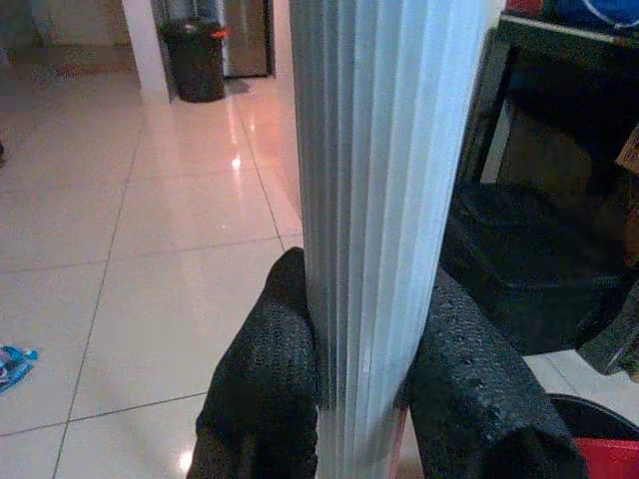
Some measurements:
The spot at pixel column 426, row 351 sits 70 mm from the camera.
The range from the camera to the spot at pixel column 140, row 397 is 871 mm.
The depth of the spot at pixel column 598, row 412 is 615 mm.
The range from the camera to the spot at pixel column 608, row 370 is 932 mm.
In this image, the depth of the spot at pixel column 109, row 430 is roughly 815 mm.
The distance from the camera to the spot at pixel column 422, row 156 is 54 mm.
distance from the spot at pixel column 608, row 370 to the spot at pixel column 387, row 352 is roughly 1117 mm
